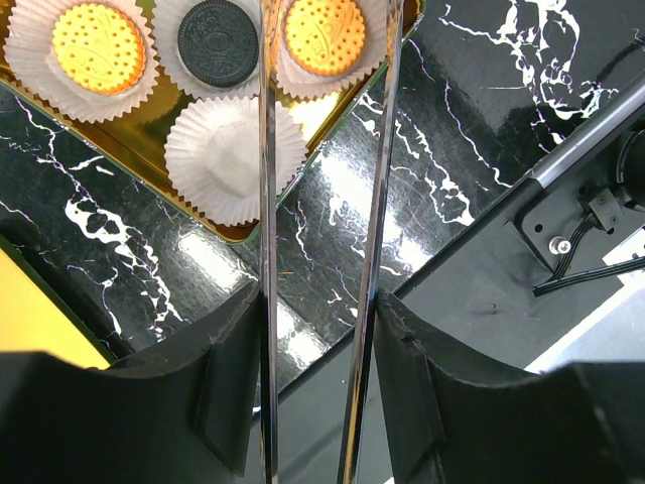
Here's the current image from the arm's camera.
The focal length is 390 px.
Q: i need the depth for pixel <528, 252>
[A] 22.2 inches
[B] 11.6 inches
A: B
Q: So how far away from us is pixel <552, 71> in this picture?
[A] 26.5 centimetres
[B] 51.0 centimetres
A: A
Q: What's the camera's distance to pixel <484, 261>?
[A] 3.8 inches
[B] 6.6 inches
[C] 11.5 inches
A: C
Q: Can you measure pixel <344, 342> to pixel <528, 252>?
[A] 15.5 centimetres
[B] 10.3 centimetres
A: A
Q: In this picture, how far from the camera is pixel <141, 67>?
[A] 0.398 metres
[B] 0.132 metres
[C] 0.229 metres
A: C
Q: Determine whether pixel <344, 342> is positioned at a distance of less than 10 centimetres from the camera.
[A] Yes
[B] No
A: B
